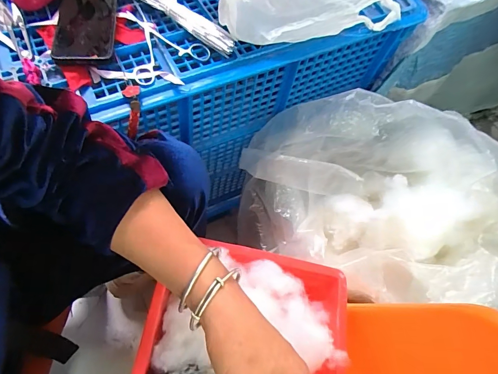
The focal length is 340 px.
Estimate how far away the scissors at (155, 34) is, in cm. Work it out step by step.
Edge pixels: (116, 14), (203, 62)
True size across the line of sight ≈ 14.2 cm
Size in pixels = √((203 − 116)² + (62 − 14)²) = 99 px
Distance = focal length × true size / size in pixels = 340 × 14.2 / 99 = 48.8 cm
